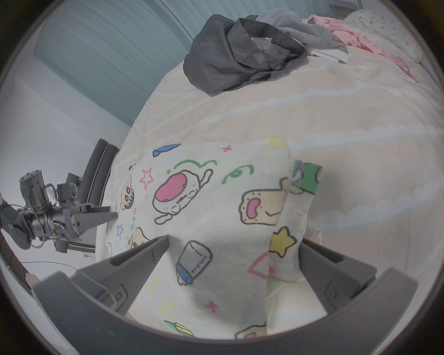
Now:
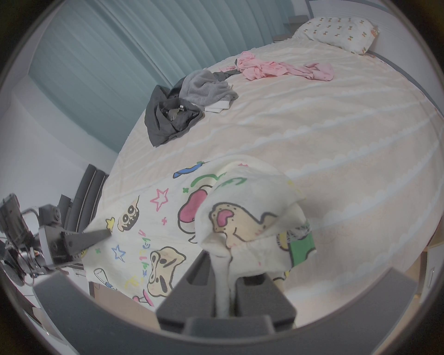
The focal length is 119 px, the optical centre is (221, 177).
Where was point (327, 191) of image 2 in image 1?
out of view
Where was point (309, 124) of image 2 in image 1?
out of view
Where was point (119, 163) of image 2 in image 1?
[136, 131]
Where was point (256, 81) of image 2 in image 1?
[354, 48]
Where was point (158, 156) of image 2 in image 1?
[229, 108]
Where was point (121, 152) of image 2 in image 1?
[138, 118]
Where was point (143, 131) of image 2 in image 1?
[174, 87]
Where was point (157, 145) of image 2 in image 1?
[215, 93]
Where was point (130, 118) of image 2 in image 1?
[147, 87]
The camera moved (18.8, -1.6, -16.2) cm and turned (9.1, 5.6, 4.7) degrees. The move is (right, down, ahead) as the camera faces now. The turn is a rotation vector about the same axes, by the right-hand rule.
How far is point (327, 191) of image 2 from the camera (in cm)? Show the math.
Same point in image 1: out of view, so can't triangulate
Depth by eye ≈ 12.8 cm
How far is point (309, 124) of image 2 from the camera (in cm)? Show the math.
Same point in image 1: out of view, so can't triangulate
Depth by eye ≈ 18.0 cm
